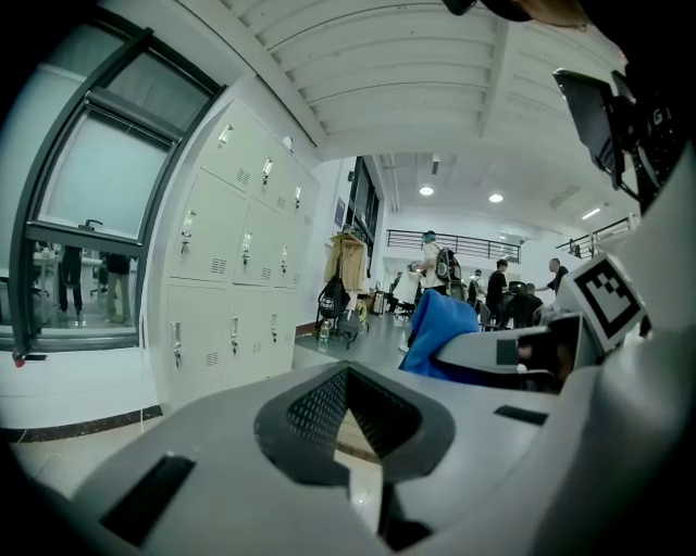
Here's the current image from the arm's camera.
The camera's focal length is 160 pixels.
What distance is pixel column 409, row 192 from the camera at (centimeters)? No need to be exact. roughly 559 cm
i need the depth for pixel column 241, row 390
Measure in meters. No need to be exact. roughly 0.06 m
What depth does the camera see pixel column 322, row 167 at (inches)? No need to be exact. roughly 82 in
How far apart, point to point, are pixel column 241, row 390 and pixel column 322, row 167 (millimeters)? roughly 2624 mm
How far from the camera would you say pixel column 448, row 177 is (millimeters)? roughly 4467 mm
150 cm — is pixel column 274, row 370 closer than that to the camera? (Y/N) Y
